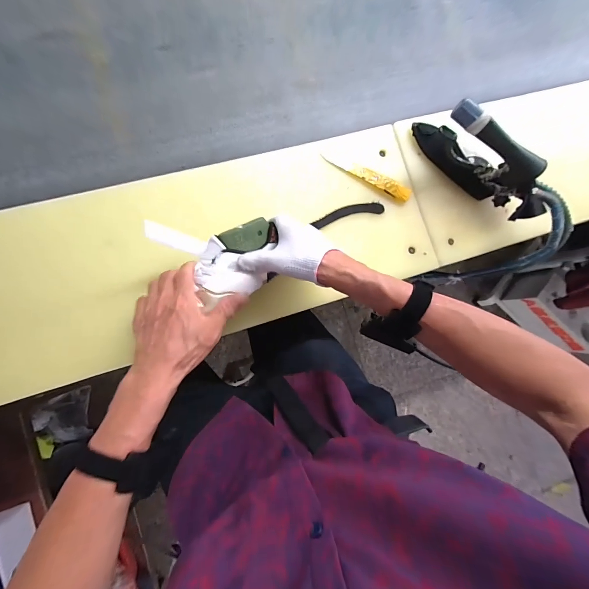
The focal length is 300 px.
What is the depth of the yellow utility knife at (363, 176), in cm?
50.6
